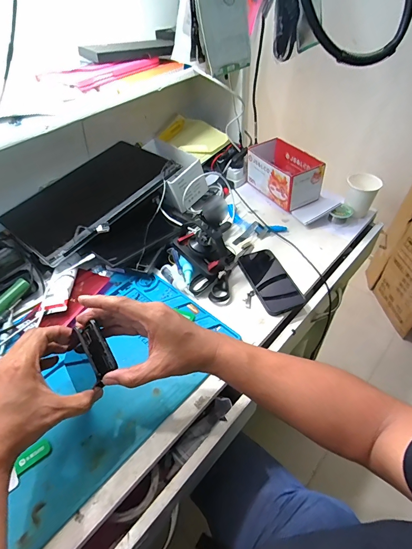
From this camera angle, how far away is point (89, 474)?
40.8cm

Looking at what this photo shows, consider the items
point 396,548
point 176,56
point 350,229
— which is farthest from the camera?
point 350,229

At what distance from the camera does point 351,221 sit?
728 millimetres

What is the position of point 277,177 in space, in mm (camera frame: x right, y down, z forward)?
(163, -222, 730)

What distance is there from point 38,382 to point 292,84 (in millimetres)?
1625

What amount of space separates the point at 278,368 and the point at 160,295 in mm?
284

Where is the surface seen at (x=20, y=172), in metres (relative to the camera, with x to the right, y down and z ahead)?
(-0.395, -0.219, 0.683)

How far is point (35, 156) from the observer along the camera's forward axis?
2.277 ft

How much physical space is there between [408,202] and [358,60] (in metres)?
0.833

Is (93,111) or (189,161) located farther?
(189,161)

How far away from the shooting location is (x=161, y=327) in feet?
1.215

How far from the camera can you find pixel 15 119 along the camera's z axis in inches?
20.18

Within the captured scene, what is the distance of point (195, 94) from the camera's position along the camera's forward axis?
0.880 metres

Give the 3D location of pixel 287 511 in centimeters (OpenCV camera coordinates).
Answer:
(13.2, 38.3, 51.7)

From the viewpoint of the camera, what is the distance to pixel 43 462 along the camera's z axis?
41.8 cm

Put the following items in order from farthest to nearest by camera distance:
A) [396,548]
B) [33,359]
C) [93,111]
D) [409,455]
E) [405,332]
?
[405,332] > [93,111] > [33,359] > [409,455] > [396,548]

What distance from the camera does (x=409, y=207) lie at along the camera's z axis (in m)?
1.223

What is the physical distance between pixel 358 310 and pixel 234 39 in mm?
1239

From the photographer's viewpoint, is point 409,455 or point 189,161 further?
point 189,161

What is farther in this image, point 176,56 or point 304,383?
point 176,56

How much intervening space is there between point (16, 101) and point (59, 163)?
0.667 feet

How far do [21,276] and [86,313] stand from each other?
11.65 inches

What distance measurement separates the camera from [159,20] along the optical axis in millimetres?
730
